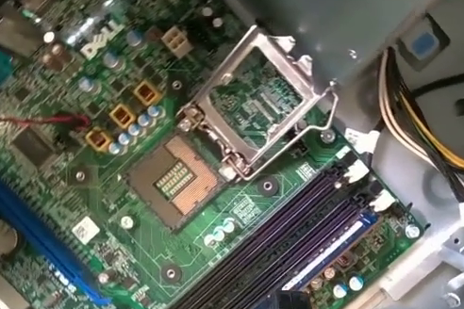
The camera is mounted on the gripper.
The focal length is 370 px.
Input: Before I do anything, I need to know how wide the empty processor socket is. Report lengths in inches. Leave out the unit.
Output: 1.6
Input: need distance the empty processor socket at pixel (175, 173) to the ram at pixel (330, 250)
Report lengths in inches. Leave out the unit.
Output: 3.7
Input: Work out how far the ram is from the camera's viewpoint. Report lengths in inches. Leave out the unit.
Output: 7.4
